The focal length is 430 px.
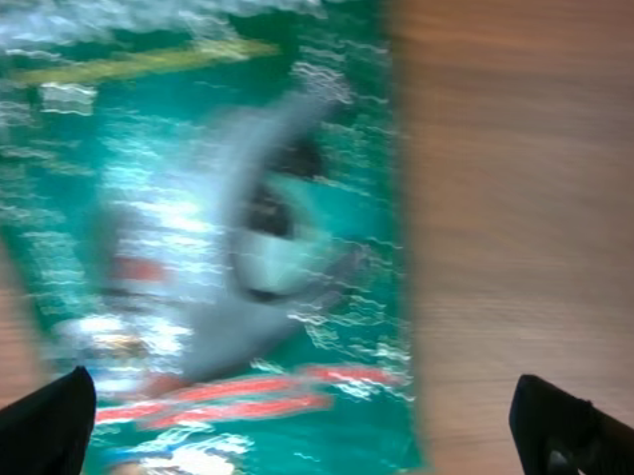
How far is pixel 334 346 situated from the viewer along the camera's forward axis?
175mm

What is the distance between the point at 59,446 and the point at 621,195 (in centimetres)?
19.8

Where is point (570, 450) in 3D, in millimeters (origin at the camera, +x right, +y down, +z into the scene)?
(44, 37, 76)

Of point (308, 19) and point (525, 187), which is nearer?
point (308, 19)

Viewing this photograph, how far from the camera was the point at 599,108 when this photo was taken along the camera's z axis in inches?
6.19

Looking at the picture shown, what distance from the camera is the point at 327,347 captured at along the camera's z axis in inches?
6.89

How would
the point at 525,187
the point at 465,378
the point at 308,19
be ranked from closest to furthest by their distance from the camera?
the point at 308,19 → the point at 525,187 → the point at 465,378

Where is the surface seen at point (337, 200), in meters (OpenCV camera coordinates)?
(0.007, -0.013, 0.155)

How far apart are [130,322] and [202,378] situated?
0.120ft

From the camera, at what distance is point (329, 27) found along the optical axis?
135 mm

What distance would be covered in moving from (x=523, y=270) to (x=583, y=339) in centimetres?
4.9

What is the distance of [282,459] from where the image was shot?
0.192 meters

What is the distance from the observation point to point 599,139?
161mm

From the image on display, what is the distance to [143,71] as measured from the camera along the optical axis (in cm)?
13.2

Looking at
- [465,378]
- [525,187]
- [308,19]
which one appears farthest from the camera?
[465,378]

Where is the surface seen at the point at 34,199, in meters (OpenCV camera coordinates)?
(-0.094, -0.013, 0.140)

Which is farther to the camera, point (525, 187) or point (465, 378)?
point (465, 378)

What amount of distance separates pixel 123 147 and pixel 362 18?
0.285 feet

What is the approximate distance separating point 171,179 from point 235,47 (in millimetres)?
47

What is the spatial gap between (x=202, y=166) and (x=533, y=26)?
11.9cm

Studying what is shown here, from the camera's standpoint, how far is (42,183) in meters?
0.139

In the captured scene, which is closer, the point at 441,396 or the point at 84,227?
the point at 84,227

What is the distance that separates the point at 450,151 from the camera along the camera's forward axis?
0.507 feet
